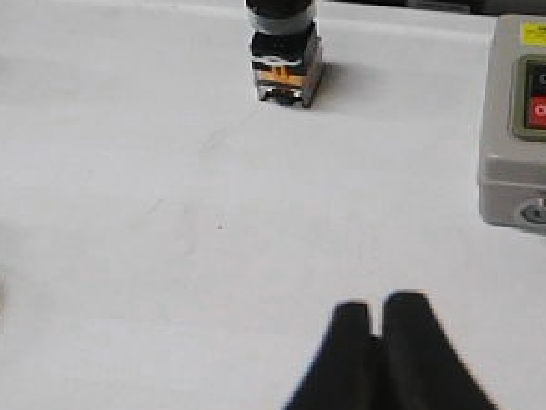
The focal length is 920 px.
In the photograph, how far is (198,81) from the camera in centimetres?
51.0

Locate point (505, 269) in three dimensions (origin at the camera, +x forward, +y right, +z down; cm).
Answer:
(41.3, 10.6, 3.0)

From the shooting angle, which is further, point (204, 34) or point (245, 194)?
point (204, 34)

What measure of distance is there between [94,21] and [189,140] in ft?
0.388

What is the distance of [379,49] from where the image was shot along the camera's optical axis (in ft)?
1.679

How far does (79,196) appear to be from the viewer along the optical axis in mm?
467

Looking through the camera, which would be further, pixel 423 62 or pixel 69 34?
pixel 69 34

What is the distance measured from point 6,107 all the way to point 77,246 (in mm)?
110

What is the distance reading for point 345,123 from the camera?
0.479 m

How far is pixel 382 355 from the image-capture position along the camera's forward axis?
0.316 feet

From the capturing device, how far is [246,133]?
481 millimetres

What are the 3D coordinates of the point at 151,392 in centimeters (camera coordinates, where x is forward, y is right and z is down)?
(39.6, -4.9, 7.6)

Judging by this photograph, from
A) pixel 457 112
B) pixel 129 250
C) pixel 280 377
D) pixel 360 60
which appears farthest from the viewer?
pixel 360 60

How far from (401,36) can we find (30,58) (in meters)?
0.211

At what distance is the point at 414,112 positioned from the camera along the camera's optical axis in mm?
479

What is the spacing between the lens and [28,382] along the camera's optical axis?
0.406m

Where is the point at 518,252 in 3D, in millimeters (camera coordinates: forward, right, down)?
(417, 113, 22)

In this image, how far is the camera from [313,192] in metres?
0.452

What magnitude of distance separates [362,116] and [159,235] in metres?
0.122

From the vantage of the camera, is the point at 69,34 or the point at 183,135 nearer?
the point at 183,135

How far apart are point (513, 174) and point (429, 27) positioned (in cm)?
15.4

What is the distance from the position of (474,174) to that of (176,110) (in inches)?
6.41

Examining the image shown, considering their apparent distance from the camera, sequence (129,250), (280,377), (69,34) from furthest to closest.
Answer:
(69,34) → (129,250) → (280,377)
